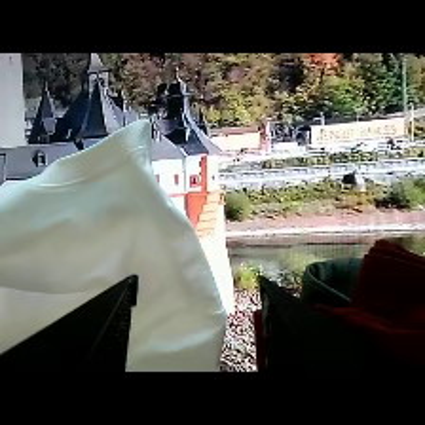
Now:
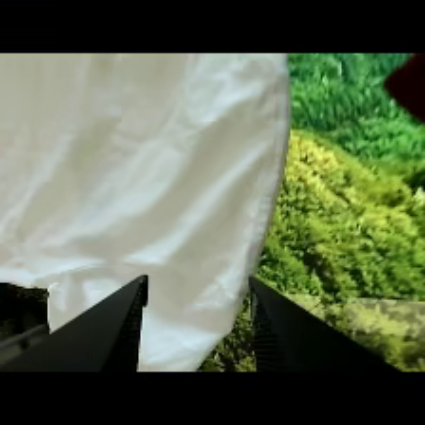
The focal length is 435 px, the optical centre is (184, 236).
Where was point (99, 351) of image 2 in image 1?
on the gripper
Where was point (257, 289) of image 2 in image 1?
on the gripper
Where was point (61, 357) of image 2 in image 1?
on the gripper
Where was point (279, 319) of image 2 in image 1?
on the gripper
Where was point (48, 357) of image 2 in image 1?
on the gripper
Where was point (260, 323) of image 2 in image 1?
on the gripper
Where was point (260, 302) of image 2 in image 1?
on the gripper
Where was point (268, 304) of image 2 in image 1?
on the gripper
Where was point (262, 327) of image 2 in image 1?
on the gripper
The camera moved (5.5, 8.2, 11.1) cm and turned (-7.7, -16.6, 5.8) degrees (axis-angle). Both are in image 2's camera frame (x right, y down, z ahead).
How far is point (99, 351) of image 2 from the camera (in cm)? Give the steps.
Same point in image 1: it moves with the camera, so can't triangulate
Depth ~ 11.2 cm
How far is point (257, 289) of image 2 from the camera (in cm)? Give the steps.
Same point in image 1: it moves with the camera, so can't triangulate
Depth ~ 15.0 cm
